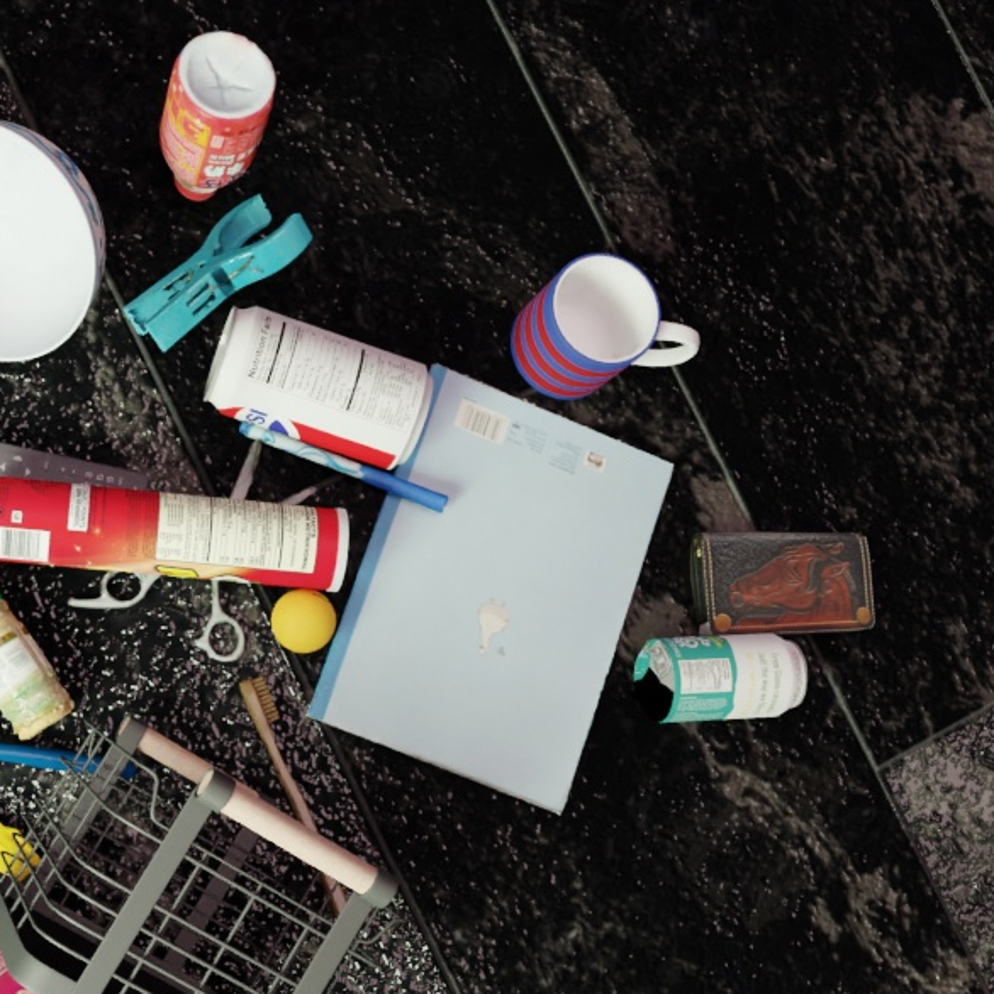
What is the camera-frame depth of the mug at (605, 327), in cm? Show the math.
Edge pixels: (530, 387), (648, 279)
Physical size parallel to the image plane ≈ 10.5 cm
Size in pixels = √((648 − 530)² + (387 − 279)²) = 160 px
Focal length ≈ 1560 px
Depth = focal length × physical size / size in pixels = 1560 × 10.5 / 160 = 102.4 cm
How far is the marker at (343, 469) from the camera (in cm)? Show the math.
Edge pixels: (239, 423), (446, 505)
Physical size parallel to the image plane ≈ 14.3 cm
Size in pixels = √((446 − 239)² + (505 − 423)²) = 223 px
Depth = focal length × physical size / size in pixels = 1560 × 14.3 / 223 = 100.0 cm
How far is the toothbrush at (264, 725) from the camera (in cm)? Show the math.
Edge pixels: (246, 677), (345, 903)
Physical size parallel to the image plane ≈ 15.3 cm
Size in pixels = √((345 − 246)² + (903 − 677)²) = 247 px
Depth = focal length × physical size / size in pixels = 1560 × 15.3 / 247 = 96.6 cm
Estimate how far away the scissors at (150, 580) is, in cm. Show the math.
Edge pixels: (73, 607), (262, 445)
Physical size parallel to the image plane ≈ 15.6 cm
Size in pixels = √((262 − 73)² + (607 − 445)²) = 249 px
Depth = focal length × physical size / size in pixels = 1560 × 15.6 / 249 = 97.7 cm
